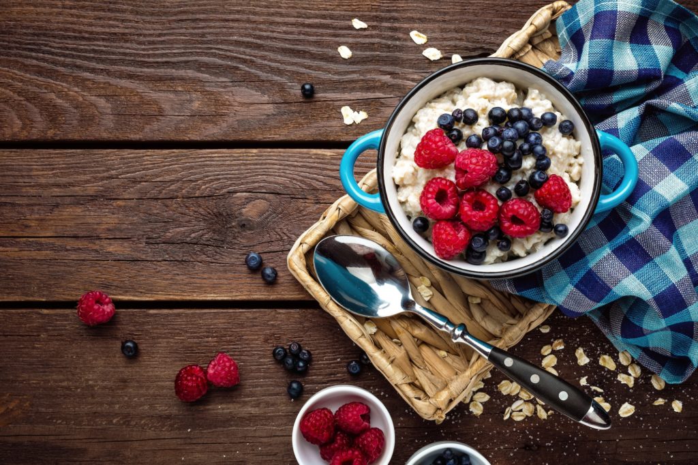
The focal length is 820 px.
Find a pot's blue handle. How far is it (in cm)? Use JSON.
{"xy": [350, 171], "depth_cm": 45.4}
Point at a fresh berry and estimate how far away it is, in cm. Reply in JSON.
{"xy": [474, 168], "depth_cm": 42.4}
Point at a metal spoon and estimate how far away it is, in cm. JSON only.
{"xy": [394, 296], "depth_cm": 51.2}
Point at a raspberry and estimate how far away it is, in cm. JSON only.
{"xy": [478, 209], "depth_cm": 44.4}
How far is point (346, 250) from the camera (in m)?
0.509
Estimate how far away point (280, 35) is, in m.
0.544
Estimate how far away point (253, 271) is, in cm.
54.3
